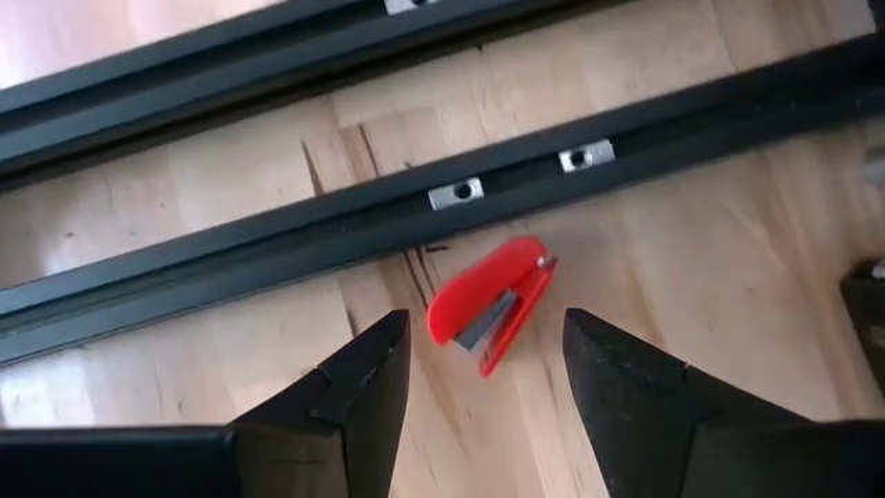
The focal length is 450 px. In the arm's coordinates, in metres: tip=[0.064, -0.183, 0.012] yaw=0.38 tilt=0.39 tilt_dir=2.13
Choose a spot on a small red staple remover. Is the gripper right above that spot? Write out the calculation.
Small red staple remover: pixel (480, 309)
Where the gripper would land: (493, 317)
Error right in the picture ≈ -0.003 m
Error up in the picture ≈ 0.002 m
Picture right, in the arm's axes = (cos(yaw), sin(yaw)) = (cos(0.38), sin(0.38)) = (0.929, 0.371)
Picture up, in the arm's axes = (-sin(yaw), cos(yaw)) = (-0.371, 0.929)
Move = error right × picture right + error up × picture up = -0.003 × (0.929, 0.371) + 0.002 × (-0.371, 0.929) = (-0.004, 0.001) m
Target = tip + move = (0.064, -0.183) + (-0.004, 0.001) = (0.060, -0.182) m
Length of the move = √((-0.004)² + 0.001²) = 0.004 m
Lined up (within 0.02 m)? 0.004 < 0.02, so yes
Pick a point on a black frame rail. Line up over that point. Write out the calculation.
Black frame rail: pixel (819, 90)
Where the gripper would land: (493, 317)
Error right in the picture ≈ 0.087 m
Error up in the picture ≈ 0.061 m
Picture right, in the arm's axes = (cos(yaw), sin(yaw)) = (cos(0.38), sin(0.38)) = (0.929, 0.371)
Picture up, in the arm's axes = (-sin(yaw), cos(yaw)) = (-0.371, 0.929)
Move = error right × picture right + error up × picture up = 0.087 × (0.929, 0.371) + 0.061 × (-0.371, 0.929) = (0.058, 0.089) m
Target = tip + move = (0.064, -0.183) + (0.058, 0.089) = (0.122, -0.094) m
Length of the move = √(0.058² + 0.089²) = 0.106 m
Lined up already (within 0.02 m)? 0.106 ≥ 0.02, so no
